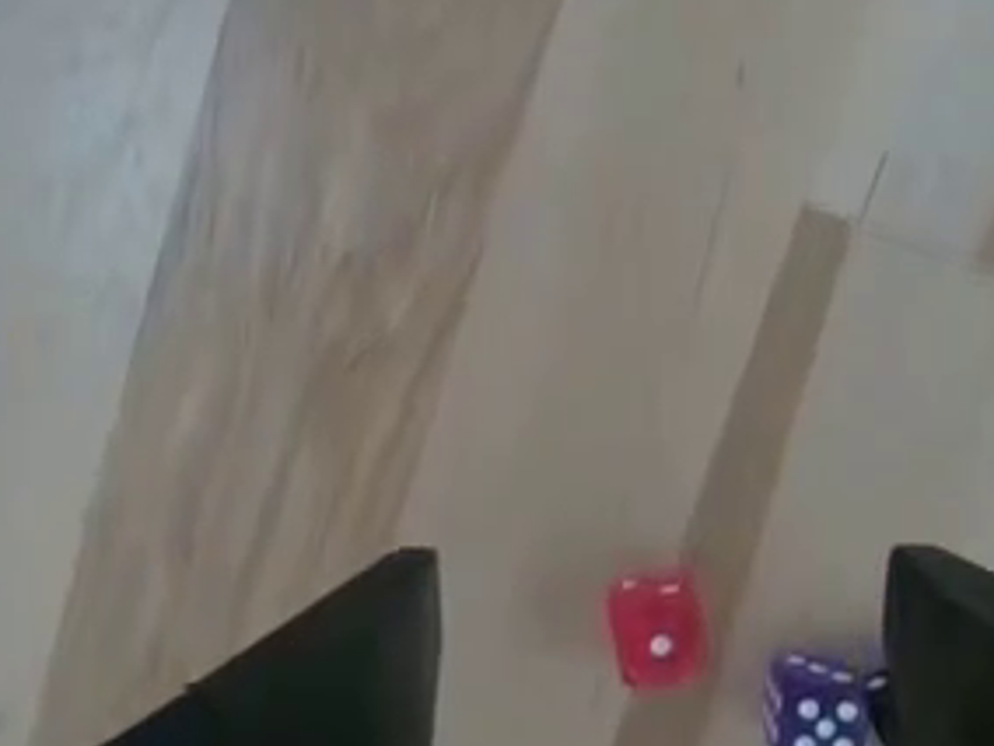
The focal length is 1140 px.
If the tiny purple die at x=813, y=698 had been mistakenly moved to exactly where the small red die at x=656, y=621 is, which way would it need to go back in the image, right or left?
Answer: Right.
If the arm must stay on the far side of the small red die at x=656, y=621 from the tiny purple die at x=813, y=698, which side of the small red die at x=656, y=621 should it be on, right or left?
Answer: Left.
